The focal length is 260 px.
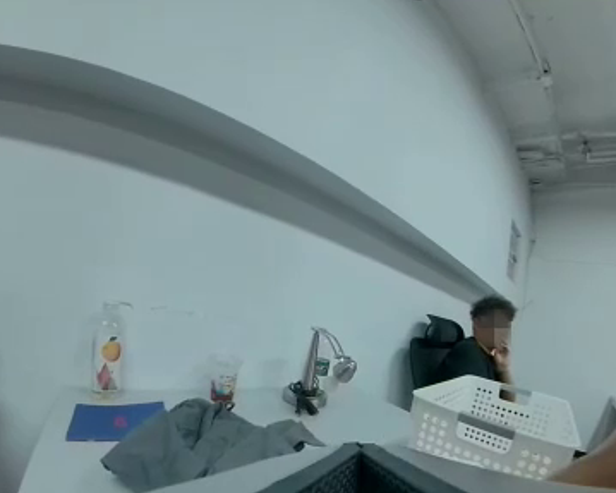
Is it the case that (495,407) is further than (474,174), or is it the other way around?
(474,174)

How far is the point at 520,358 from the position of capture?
2107 mm

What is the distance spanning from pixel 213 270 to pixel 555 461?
0.866 metres

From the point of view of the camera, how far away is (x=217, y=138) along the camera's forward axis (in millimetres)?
775

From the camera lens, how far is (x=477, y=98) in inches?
64.44

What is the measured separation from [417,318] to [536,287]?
2170 millimetres

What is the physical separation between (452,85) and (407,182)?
932 mm

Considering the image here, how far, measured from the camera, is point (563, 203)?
2272mm

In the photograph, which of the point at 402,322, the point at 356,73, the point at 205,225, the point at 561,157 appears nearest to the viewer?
the point at 205,225

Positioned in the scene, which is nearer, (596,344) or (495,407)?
(495,407)

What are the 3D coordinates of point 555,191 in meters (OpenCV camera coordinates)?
(2.944, -0.881, 2.398)

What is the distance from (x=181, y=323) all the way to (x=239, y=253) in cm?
27.0

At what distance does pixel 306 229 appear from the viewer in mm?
961

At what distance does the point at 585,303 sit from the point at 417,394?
3.087 meters

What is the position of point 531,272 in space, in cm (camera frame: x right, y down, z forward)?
(258.1, 16.6, 236.8)

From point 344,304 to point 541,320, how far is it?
268.0 cm

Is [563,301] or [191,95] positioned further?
[563,301]

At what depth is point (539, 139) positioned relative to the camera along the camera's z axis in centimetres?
196.4

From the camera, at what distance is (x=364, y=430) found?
60.4 centimetres

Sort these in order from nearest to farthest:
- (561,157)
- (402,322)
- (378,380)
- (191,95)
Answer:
(191,95)
(378,380)
(402,322)
(561,157)

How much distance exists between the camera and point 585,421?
1.274 meters

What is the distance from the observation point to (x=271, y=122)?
72.3cm

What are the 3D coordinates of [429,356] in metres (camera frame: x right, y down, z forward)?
(0.676, 0.598, 1.246)
